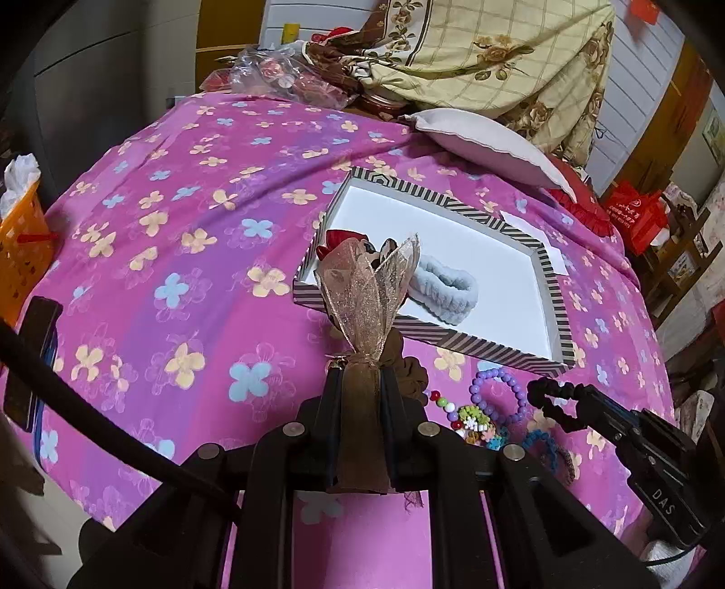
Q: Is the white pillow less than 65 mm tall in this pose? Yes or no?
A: No
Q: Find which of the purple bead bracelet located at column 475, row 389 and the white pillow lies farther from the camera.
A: white pillow
